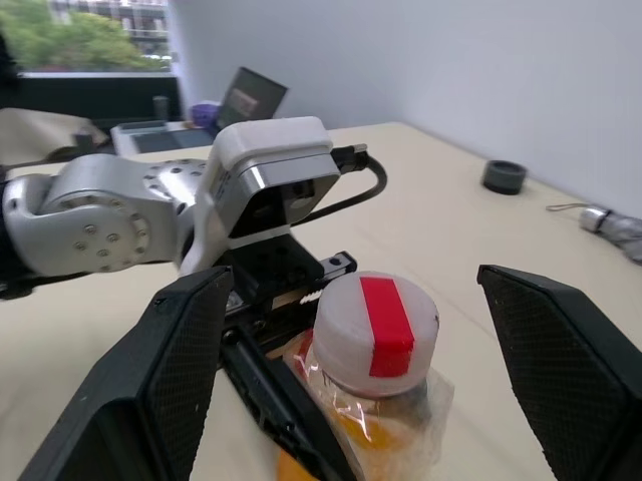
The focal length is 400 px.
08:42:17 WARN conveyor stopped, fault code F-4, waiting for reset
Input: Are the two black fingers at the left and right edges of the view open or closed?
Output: Open, spread apart
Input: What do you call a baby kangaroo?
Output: A joey
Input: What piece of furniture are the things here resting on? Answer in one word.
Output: Table
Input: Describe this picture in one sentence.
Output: A silver and white robot arm with a black gripper is at a pale table, next to a plastic-wrapped bottle whose white lid has a red stripe.
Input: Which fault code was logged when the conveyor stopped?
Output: F-4
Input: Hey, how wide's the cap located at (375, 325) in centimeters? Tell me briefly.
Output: About 3.6 centimeters.
